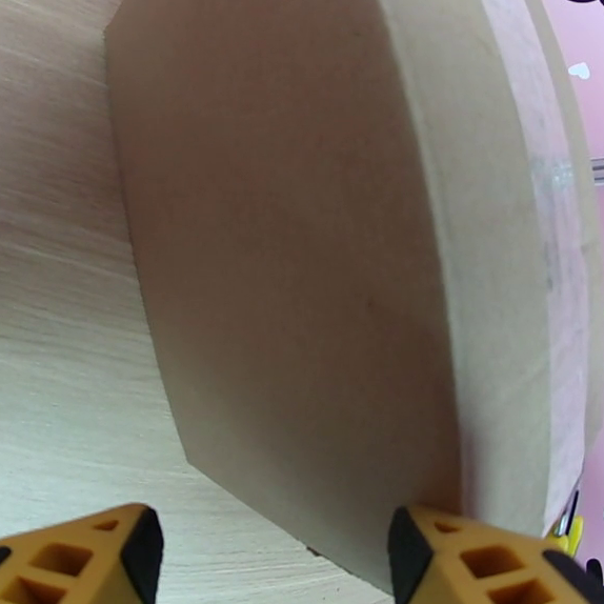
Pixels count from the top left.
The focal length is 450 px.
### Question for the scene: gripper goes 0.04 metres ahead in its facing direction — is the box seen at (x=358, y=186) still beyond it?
No

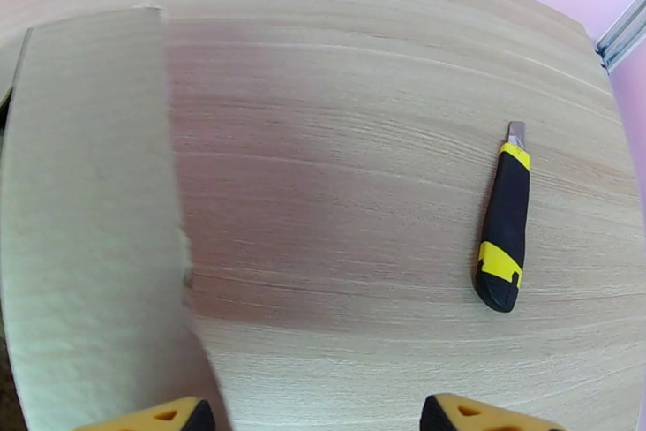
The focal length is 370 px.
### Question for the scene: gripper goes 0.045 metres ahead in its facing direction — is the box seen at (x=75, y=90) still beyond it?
Yes

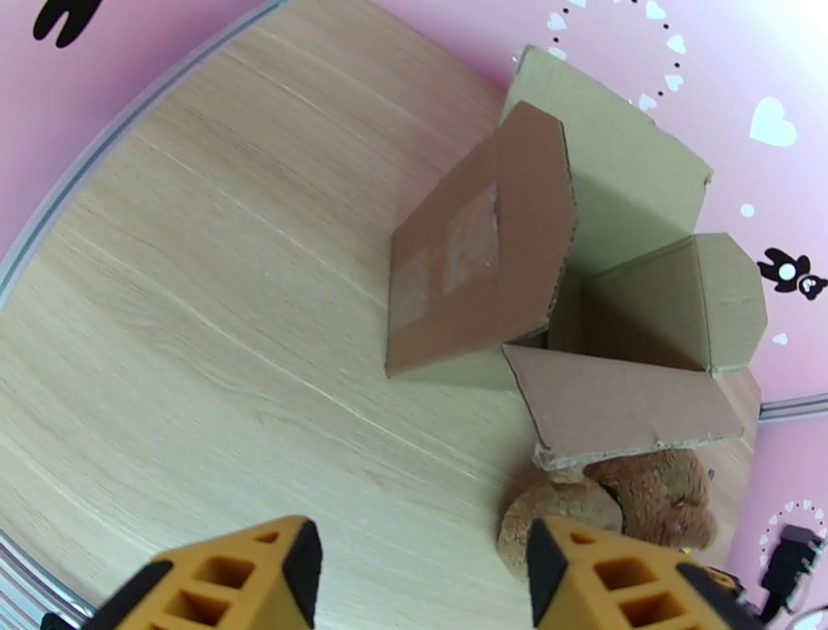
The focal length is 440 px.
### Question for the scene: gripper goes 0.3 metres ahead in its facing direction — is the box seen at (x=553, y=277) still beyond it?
No

